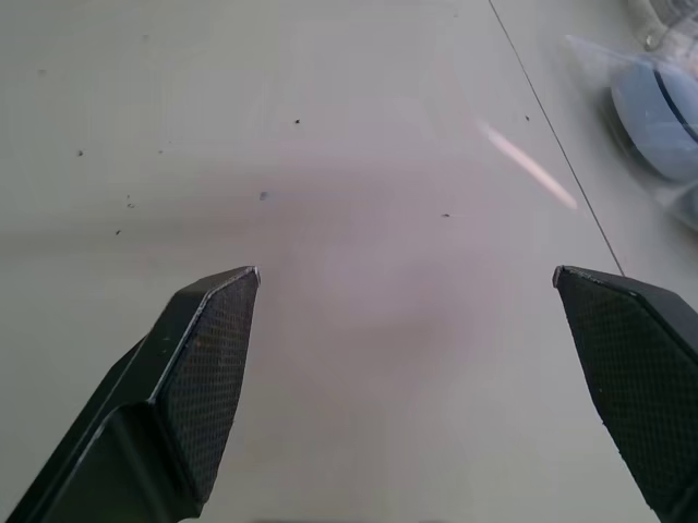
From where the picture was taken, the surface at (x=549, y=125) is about 30.7 cm away.
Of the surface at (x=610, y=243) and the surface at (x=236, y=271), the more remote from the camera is the surface at (x=610, y=243).
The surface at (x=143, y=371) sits 6.1 cm from the camera.
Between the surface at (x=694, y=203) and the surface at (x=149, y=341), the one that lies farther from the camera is the surface at (x=694, y=203).
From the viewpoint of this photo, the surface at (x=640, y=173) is 32.3 cm away.
